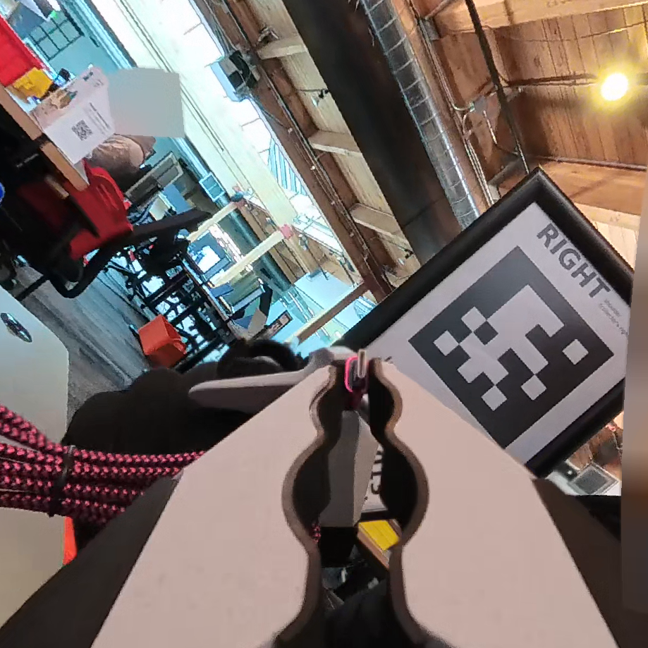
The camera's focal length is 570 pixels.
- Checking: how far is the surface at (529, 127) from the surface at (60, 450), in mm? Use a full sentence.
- The estimated distance from the surface at (60, 450) to the surface at (529, 127) is 4938 mm.
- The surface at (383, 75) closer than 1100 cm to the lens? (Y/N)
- Y.
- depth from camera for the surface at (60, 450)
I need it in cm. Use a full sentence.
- Measured from the camera, the surface at (60, 450) is 15.3 cm away.
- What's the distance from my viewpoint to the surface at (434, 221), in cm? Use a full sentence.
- From the viewpoint of this photo, the surface at (434, 221) is 506.6 cm away.
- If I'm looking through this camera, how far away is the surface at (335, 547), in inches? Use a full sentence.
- The range from the camera to the surface at (335, 547) is 8.2 in.
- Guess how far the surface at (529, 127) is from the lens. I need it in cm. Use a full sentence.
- The distance from the camera to the surface at (529, 127) is 456.8 cm.
